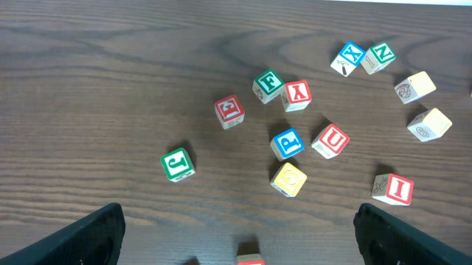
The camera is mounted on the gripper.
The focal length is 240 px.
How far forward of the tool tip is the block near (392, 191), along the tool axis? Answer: ~15.4 cm
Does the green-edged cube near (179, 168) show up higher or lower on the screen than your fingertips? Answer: higher
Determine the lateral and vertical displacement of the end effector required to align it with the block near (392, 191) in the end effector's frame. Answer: 18.6 cm right, then 11.6 cm down
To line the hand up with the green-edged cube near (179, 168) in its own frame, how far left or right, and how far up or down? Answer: 6.8 cm left, then 9.0 cm down
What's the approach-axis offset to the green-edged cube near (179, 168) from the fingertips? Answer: ~16.3 cm
